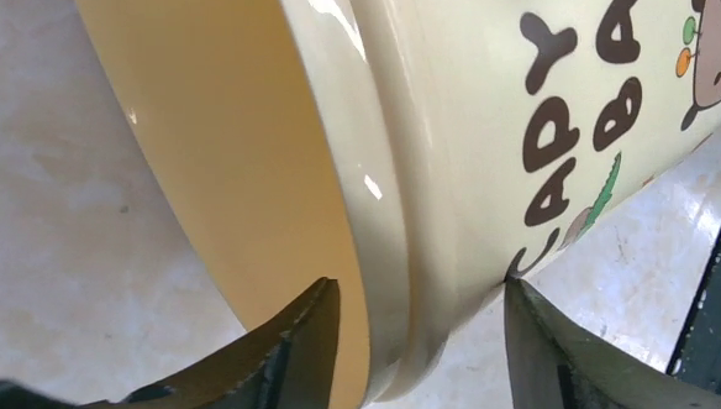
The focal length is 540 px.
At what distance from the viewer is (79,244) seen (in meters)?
0.279

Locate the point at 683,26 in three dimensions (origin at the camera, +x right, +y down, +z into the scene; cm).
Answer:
(8.7, -4.8, 13.5)

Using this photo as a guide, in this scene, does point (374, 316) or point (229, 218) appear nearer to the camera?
point (374, 316)

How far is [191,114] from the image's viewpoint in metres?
0.242

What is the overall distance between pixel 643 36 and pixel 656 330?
0.357m

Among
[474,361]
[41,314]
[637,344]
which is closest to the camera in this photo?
[41,314]

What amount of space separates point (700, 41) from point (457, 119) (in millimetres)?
95

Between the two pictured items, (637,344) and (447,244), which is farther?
(637,344)

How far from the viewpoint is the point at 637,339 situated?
398 mm

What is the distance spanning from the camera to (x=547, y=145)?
11.7 cm

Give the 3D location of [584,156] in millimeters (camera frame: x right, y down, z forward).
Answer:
(56, -12, 128)

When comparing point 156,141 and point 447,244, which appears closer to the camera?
point 447,244

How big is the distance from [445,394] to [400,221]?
0.878 ft

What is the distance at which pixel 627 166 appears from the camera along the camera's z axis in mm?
147

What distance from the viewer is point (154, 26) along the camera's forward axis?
234 mm

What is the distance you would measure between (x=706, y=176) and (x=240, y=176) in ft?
1.346

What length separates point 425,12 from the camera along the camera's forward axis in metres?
0.091

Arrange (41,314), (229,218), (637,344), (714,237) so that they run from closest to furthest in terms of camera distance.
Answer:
1. (229,218)
2. (41,314)
3. (637,344)
4. (714,237)

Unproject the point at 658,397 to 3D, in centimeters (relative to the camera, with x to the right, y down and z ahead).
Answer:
(3.9, 2.5, 6.4)

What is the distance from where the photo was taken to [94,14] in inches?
9.58

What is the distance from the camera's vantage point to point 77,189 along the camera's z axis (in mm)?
280

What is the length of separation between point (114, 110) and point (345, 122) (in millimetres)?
234

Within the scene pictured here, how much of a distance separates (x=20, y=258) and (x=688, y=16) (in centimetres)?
29.3
